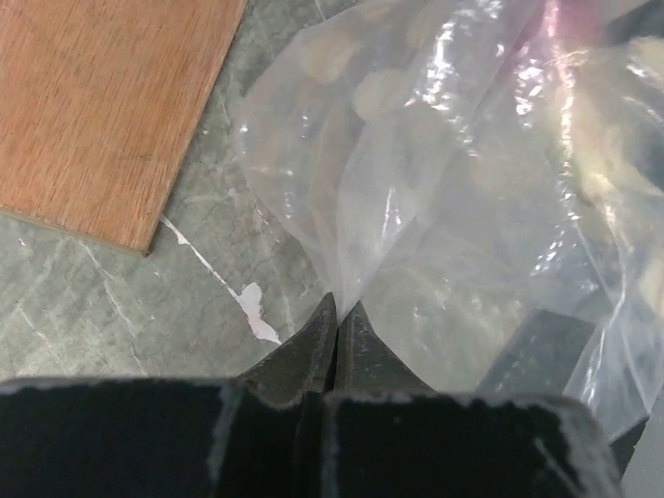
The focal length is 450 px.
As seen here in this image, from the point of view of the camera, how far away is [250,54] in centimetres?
24.3

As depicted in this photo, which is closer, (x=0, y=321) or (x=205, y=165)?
(x=0, y=321)

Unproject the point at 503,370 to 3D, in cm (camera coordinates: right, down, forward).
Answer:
(10.6, 7.5, 26.8)

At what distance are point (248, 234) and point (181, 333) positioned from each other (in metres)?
0.056

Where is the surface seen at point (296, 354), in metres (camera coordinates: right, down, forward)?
(-0.007, 0.022, 0.093)

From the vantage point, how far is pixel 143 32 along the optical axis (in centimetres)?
21.0

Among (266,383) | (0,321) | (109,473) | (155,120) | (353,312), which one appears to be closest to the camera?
(109,473)

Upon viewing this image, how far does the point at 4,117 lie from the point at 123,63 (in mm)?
52

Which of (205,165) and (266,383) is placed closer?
(266,383)

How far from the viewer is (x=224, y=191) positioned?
0.737 feet

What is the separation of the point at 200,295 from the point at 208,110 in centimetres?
9.2

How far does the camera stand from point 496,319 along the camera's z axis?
0.272m

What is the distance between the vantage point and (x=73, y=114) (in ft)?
0.636

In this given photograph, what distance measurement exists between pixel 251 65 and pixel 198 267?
0.111 metres

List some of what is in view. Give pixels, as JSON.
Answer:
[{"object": "bag", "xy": [505, 187]}]

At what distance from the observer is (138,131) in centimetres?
20.2

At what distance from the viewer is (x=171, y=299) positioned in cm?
20.7

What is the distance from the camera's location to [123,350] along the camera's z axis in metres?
0.197
